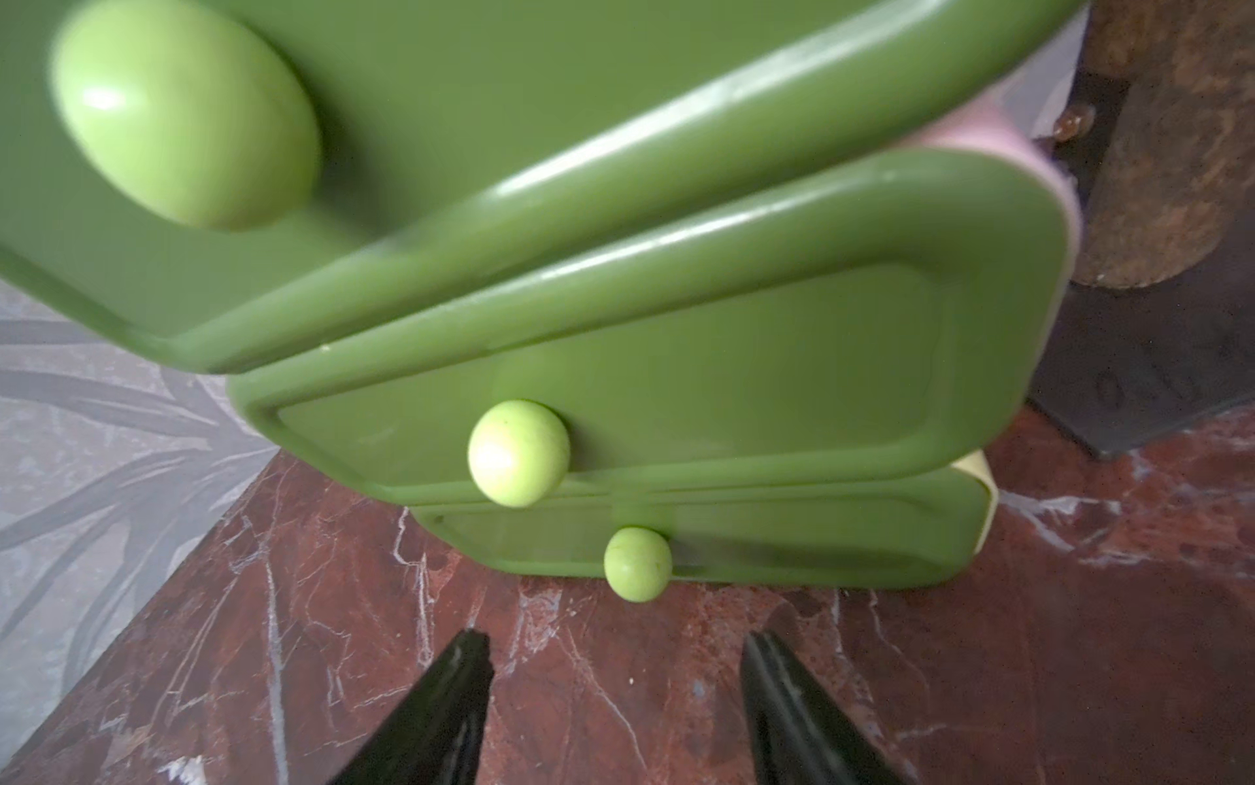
**narrower than 1 centimetre, the pale green knob at pixel [520, 443]?**
No

